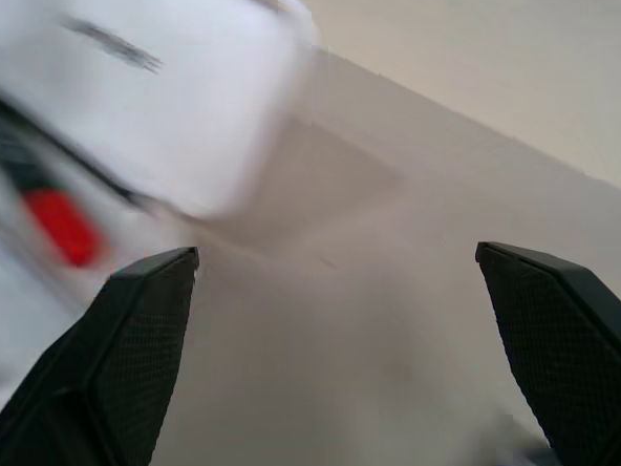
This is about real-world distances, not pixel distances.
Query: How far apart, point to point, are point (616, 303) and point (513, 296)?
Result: 2.1 cm
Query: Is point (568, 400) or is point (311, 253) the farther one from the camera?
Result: point (311, 253)
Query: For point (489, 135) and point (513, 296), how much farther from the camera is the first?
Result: 14.0 cm
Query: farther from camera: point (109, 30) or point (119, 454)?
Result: point (109, 30)
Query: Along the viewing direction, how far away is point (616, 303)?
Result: 6.7 cm
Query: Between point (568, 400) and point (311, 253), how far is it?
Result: 10.2 cm
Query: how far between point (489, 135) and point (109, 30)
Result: 19.7 cm
